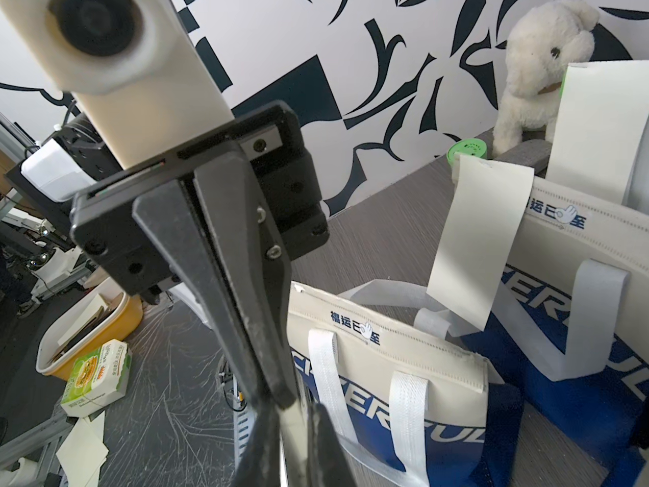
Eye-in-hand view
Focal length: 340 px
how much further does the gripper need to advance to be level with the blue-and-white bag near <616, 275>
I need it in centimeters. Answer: 13.1 cm
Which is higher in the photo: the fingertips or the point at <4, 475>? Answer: The fingertips
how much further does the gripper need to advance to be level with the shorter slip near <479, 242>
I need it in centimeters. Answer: 21.0 cm
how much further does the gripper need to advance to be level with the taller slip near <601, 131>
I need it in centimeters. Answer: 26.7 cm
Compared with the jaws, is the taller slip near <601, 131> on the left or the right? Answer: Right
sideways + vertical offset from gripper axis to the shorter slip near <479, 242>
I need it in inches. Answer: 6.2 in to the right; 2.6 in down
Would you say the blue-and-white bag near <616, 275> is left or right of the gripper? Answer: Right
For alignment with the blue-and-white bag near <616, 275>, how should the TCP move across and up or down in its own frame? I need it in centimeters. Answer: 21.0 cm to the right; 4.5 cm down
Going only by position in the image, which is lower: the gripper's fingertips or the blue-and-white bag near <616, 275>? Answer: The gripper's fingertips
